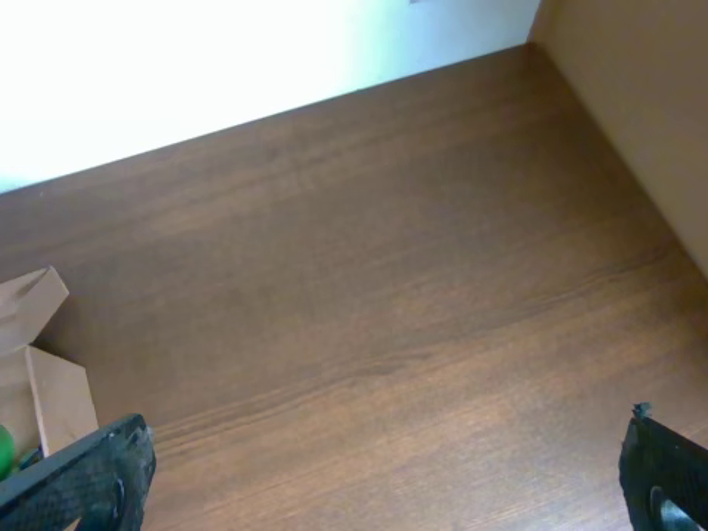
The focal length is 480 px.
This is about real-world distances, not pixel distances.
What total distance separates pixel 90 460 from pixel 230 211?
1.985ft

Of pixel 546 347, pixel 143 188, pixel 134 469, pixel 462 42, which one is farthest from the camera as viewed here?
pixel 462 42

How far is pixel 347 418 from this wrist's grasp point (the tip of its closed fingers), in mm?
469

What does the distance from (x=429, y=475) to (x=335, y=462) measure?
0.103m

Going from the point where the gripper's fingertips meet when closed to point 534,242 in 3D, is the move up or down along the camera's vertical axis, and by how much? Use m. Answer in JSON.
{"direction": "up", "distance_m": 0.065}

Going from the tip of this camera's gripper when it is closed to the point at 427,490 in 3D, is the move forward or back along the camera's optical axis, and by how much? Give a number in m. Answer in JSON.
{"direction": "forward", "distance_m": 0.413}

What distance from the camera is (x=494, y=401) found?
542mm

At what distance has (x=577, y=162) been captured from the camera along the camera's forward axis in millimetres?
675

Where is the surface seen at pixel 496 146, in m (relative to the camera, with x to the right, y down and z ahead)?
(0.211, -0.175, 0.692)

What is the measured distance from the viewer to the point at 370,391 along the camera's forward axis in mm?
553

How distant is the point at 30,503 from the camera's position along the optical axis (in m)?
0.067

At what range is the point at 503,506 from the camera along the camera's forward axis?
0.497 meters

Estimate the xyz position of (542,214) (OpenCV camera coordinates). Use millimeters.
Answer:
(259, -70, 641)

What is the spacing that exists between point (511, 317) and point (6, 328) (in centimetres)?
56.0

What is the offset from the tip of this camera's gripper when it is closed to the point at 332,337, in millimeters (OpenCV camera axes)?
(-31, 52, 488)

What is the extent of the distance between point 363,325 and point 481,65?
1.558 feet

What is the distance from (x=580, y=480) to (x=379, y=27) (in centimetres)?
62.2

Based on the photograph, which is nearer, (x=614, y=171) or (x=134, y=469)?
(x=134, y=469)

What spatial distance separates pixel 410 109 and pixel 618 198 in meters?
0.329

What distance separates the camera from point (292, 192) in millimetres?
671

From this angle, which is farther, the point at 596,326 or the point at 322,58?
the point at 322,58

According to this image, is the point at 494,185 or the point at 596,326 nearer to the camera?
the point at 596,326

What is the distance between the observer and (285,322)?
59.4 cm

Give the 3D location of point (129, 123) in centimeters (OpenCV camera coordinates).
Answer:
(-30.0, -19.1, 66.1)

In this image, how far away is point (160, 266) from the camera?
0.632 meters

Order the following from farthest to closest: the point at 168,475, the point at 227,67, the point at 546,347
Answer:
the point at 227,67 > the point at 546,347 > the point at 168,475

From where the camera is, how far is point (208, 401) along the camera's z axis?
55.8cm
